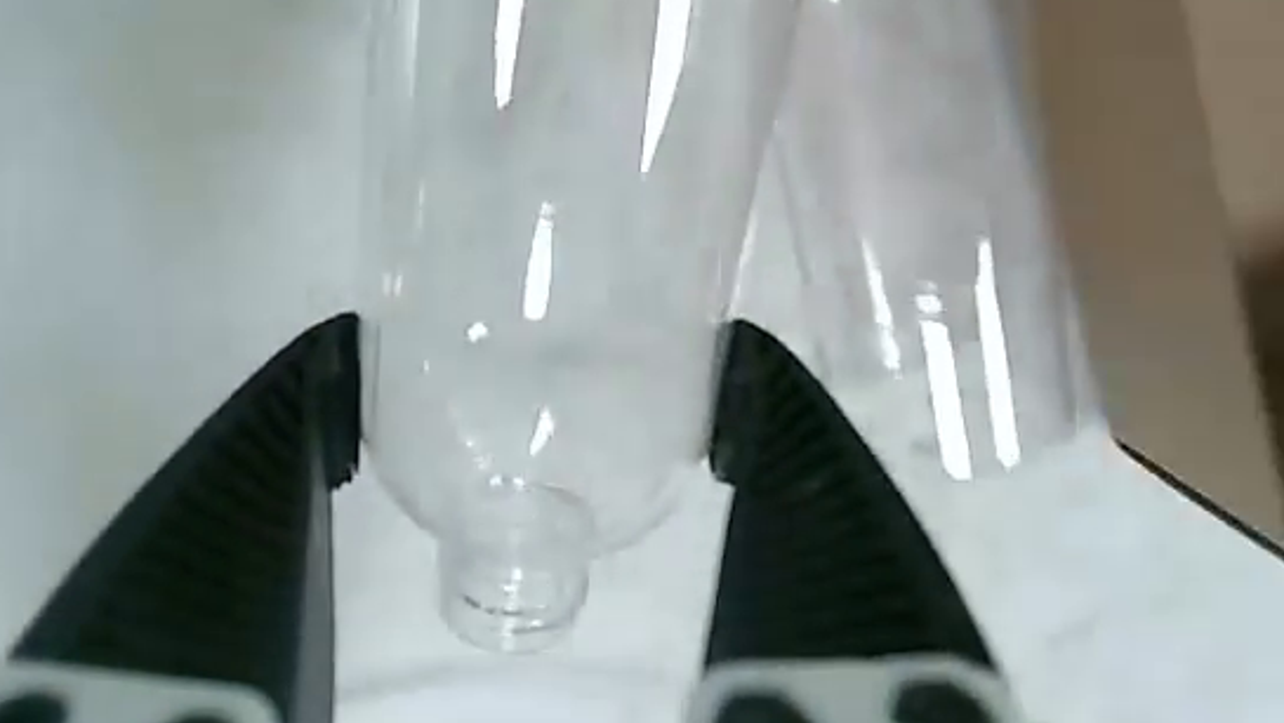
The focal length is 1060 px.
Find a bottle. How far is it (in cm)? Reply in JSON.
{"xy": [938, 304], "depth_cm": 21.4}
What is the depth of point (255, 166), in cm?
19.2
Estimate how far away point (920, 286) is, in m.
0.213
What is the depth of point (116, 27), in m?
0.183
